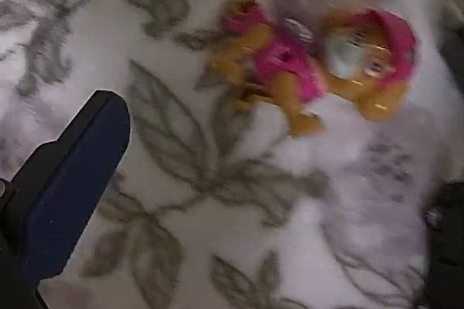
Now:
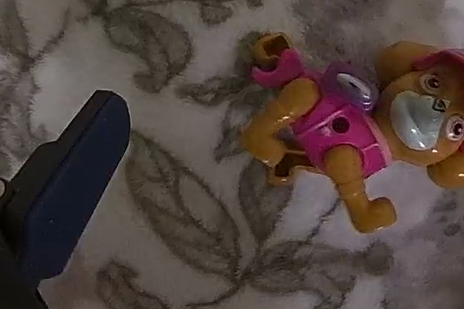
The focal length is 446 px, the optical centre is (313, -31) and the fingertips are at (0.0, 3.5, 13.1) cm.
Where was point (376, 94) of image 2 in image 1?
[315, 38]
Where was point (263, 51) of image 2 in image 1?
[237, 9]
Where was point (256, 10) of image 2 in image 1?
out of view
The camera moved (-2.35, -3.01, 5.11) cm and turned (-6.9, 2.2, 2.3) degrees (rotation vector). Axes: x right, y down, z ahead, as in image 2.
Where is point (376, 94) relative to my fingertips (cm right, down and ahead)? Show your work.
Match in image 1: (315, 38)
Lens distortion: small
Without the rotation = (315, 38) rotated by (6.9, -2.2, -2.3) degrees = (300, -16)
Parallax in y = -16 − 94 = -110 px
Pixels from centre = -16 − (-31) = 15 px
Depth = (focal length × move down − pixels from centre × move ahead) / parallax = (446 × (-3.01) − 15 × 5.11) / (-110) = (-1342.46 − 76.65) / (-110) = -1419.11 / (-110) = 12.9 cm
Right of the camera = (x − centre x) × depth / focal length = (376 − 313) × 12.9 / 446 = 1.8 cm
Down from the camera = (y − centre y) × depth / focal length = (94 − (-31)) × 12.9 / 446 = 3.6 cm
Offset = (right, down, depth) − fingertips = (1.8, 3.6, 12.9) − (0.0, 3.5, 13.1) = (1.8, 0.1, -0.2) cm
Between the fingers? yes
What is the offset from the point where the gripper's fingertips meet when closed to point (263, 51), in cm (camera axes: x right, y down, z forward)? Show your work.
Match in image 1: (237, 9)
Lens distortion: small
Without the rotation = (237, 9) rotated by (6.9, -2.2, -2.3) degrees = (220, -41)
Parallax in y = -41 − 51 = -92 px
Pixels from centre = -41 − (-31) = -10 px
Depth = (focal length × move down − pixels from centre × move ahead) / parallax = (446 × (-3.01) − (-10) × 5.11) / (-92) = (-1342.46 − (-51.1)) / (-92) = -1291.36 / (-92) = 14.0 cm
Right of the camera = (x − centre x) × depth / focal length = (263 − 313) × 14.0 / 446 = -1.6 cm
Down from the camera = (y − centre y) × depth / focal length = (51 − (-31)) × 14.0 / 446 = 2.6 cm
Offset = (right, down, depth) − fingertips = (-1.6, 2.6, 14.0) − (0.0, 3.5, 13.1) = (-1.6, -0.9, 0.9) cm
Between the fingers? maybe
